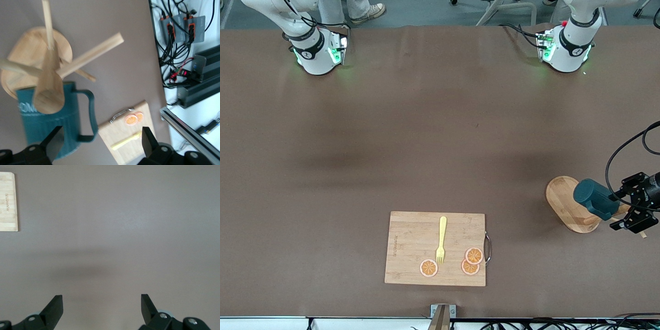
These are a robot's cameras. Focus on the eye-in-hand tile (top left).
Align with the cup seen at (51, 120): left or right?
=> Left
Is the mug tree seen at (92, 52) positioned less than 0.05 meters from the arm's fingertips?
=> Nope
